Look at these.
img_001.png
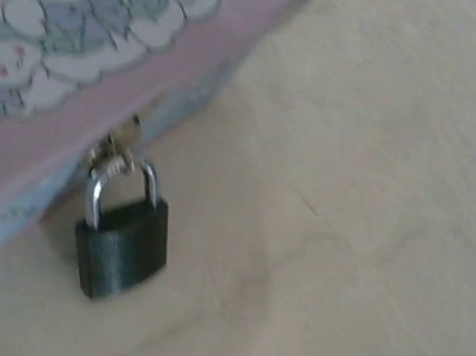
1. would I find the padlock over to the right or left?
Left.
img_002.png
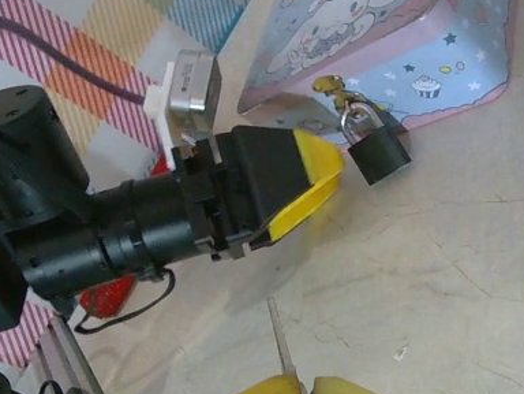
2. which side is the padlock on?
Right.
